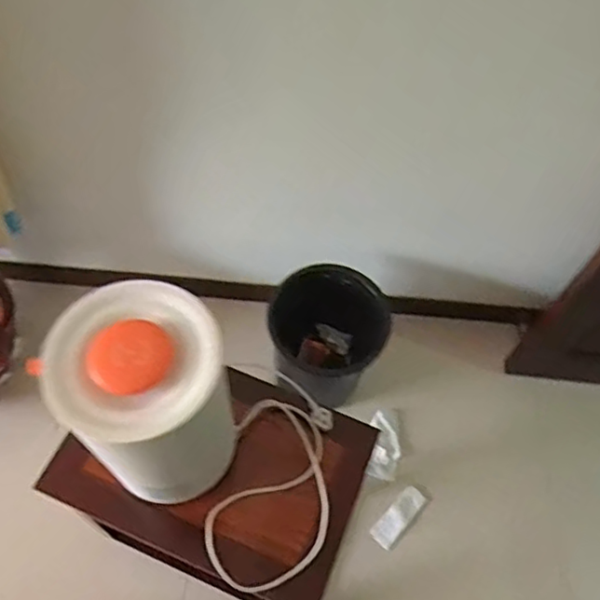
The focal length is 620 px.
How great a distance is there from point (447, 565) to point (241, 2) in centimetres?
122.9

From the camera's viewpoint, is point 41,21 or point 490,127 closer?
point 41,21

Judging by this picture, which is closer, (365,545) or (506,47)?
(365,545)

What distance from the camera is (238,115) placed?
1445mm

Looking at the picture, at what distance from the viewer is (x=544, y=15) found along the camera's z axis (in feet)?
4.512

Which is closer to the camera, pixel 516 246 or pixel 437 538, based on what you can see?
pixel 437 538

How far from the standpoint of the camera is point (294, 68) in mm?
1466

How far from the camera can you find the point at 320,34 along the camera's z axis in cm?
139.3

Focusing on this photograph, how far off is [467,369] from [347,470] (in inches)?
22.09

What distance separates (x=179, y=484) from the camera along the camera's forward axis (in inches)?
34.66

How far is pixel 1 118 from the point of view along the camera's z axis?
1169mm

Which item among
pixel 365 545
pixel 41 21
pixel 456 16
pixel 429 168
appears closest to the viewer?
pixel 41 21

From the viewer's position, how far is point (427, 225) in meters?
1.581

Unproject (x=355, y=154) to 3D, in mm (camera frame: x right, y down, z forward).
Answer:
(136, -359, 1528)

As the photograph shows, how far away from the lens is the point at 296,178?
1.569 m

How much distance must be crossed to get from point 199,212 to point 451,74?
2.218ft

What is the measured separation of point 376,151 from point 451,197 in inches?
9.01

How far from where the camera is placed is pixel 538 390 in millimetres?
1366

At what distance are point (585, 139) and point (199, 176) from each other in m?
0.888

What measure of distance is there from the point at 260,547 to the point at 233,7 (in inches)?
40.52

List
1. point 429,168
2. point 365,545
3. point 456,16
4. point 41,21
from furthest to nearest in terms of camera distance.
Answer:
point 429,168
point 456,16
point 365,545
point 41,21

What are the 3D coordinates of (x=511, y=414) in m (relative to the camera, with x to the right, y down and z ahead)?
(0.462, 0.249, 1.353)

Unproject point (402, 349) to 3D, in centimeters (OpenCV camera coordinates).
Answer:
(24.4, 11.8, 147.3)
